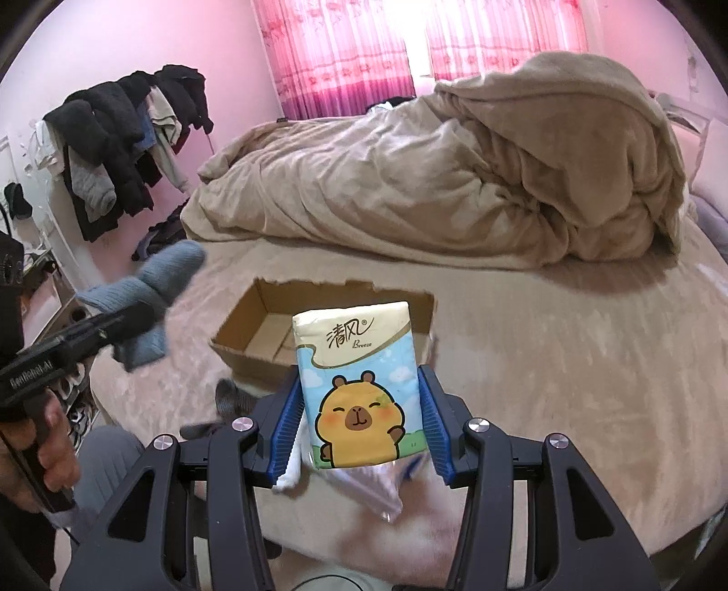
Input: camera to pixel column 491, row 247 distance pls
Output: 42.6cm.
Input: what depth is pixel column 473, row 219 at
Output: 40.2cm.
Input: What's the camera depth reading for pixel column 368, row 271?
Output: 48.0cm.
Input: Tell me how far into the scene pixel column 424, row 488 sits, measured from the camera.
Output: 21.9cm.
Input: Of pixel column 386, row 315 and pixel column 283, row 254, which one is farther from the camera?
Output: Pixel column 283, row 254.
Input: Need depth of pixel column 411, row 84 from the camera.
Output: 201.9cm.
